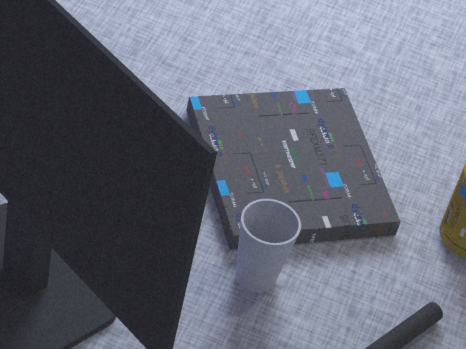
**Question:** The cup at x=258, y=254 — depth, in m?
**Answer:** About 1.69 m

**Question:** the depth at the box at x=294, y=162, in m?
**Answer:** About 1.88 m

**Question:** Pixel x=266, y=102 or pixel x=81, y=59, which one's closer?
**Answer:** Pixel x=81, y=59

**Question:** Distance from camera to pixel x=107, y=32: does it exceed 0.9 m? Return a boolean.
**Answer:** True

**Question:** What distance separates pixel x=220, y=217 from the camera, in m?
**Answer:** About 1.82 m

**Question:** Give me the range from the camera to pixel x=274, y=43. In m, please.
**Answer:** About 2.08 m

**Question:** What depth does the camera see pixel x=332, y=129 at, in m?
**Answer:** About 1.93 m

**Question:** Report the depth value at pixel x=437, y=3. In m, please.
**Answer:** About 2.20 m

